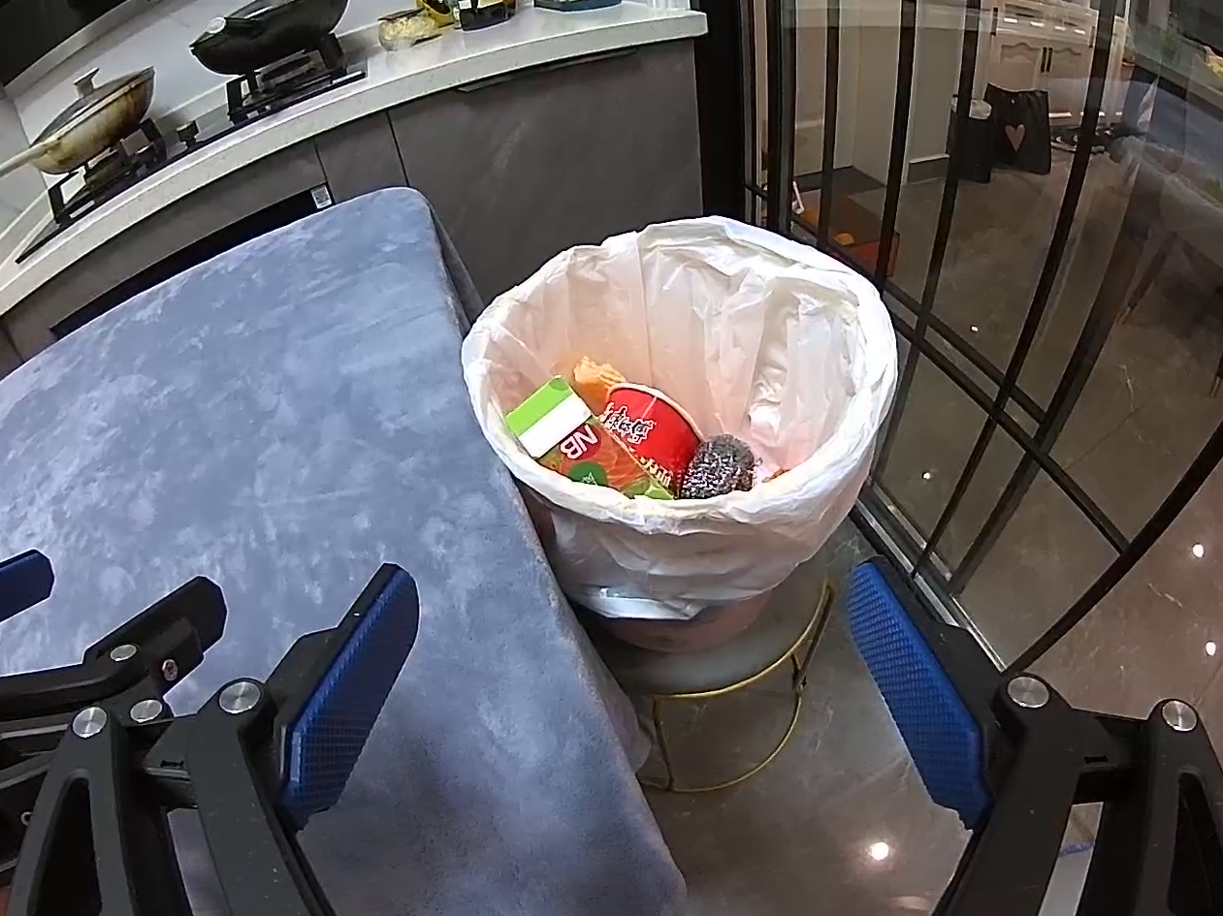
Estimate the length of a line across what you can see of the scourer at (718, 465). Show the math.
Actual span ≈ 5.4 cm
Edges: (681, 475), (755, 457)
Apparent span = sqrt((755 - 681)^2 + (475 - 457)^2) = 76 px
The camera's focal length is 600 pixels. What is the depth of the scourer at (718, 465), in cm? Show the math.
Distance = focal length * actual span / apparent span = 600 * 5.4 / 76 = 42.6 cm
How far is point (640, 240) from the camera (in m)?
0.428
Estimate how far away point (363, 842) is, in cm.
17.0
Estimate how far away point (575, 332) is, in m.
0.447
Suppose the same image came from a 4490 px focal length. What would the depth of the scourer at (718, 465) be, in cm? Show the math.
Distance = focal length * actual span / apparent span = 4490 * 5.4 / 76 = 319.0 cm
